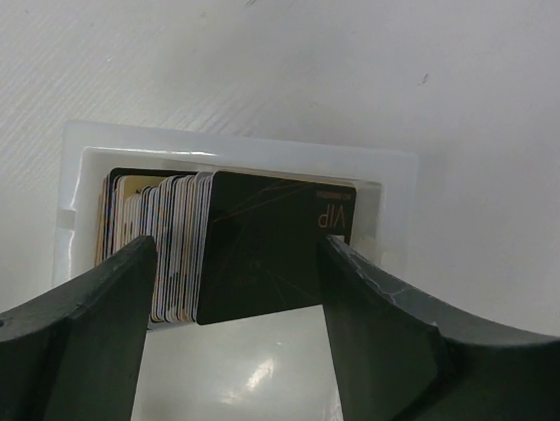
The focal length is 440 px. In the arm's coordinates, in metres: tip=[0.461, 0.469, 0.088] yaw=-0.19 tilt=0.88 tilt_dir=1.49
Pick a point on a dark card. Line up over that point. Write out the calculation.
Dark card: pixel (271, 213)
Where the gripper would land: (234, 242)
Offset right in the image ≈ 0.012 m
Offset up in the image ≈ 0.011 m
Image right, in the arm's axes = (cos(yaw), sin(yaw)) = (cos(-0.19), sin(-0.19)) = (0.982, -0.189)
Image up, in the arm's axes = (-sin(yaw), cos(yaw)) = (0.189, 0.982)
Move = offset right · image right + offset up · image up = 0.012 · (0.982, -0.189) + 0.011 · (0.189, 0.982) = (0.014, 0.009) m
New position = tip + move = (0.461, 0.469) + (0.014, 0.009) = (0.475, 0.478) m
Distance to move = √(0.014² + 0.009²) = 0.017 m
Lined up already (within 0.02 m)? 0.017 < 0.02, so yes
